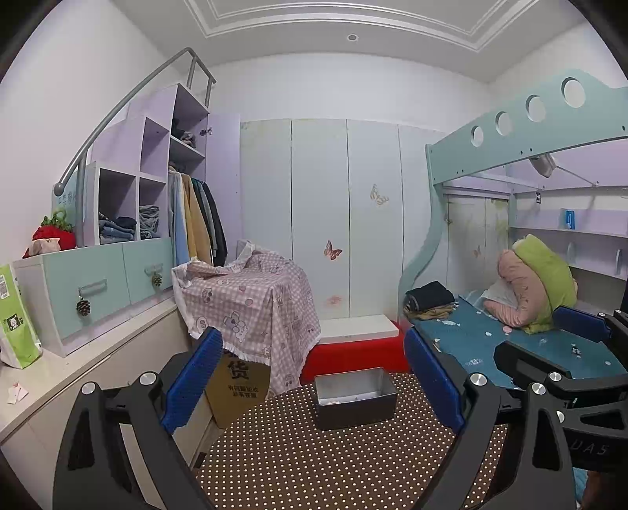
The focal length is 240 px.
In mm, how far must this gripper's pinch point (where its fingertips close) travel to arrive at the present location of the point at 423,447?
364

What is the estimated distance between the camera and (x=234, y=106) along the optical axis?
4.974 feet

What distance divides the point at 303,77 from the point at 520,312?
227.8 cm

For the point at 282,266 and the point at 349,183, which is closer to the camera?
the point at 282,266

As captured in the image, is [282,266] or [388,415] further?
[282,266]

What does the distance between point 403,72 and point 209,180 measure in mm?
1841

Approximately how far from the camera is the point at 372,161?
1618 mm

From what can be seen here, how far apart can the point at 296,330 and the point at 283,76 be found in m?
1.85

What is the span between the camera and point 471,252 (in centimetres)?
171.4

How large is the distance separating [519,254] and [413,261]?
0.81m

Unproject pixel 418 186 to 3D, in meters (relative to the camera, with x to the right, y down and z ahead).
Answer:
(0.776, -0.578, 1.645)

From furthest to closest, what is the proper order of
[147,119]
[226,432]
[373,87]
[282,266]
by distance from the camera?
[373,87] > [282,266] > [147,119] > [226,432]

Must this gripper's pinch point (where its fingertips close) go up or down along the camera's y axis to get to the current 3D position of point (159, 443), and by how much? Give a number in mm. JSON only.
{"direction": "down", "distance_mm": 16}

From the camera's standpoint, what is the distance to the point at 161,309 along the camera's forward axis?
862 millimetres

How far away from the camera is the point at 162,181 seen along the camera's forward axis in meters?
0.98

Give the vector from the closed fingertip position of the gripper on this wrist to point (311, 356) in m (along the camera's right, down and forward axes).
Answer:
(-0.021, 0.535, 1.275)

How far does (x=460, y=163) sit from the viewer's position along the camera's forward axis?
3.907 ft

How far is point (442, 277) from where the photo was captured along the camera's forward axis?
173.9 centimetres

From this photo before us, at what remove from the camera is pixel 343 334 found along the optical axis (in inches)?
58.33

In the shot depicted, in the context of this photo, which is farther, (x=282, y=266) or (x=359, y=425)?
(x=282, y=266)

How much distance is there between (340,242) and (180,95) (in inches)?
58.41

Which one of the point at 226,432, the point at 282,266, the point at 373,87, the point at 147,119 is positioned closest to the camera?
the point at 226,432

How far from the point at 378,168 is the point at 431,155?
43.9cm

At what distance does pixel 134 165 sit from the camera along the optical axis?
0.76 metres

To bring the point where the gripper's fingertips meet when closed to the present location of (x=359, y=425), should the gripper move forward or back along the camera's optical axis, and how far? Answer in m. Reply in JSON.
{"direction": "forward", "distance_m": 0.241}

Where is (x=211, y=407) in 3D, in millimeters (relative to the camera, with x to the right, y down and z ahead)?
(-564, 781, 1060)

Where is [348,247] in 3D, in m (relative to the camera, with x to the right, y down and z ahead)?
(0.233, -0.108, 1.704)
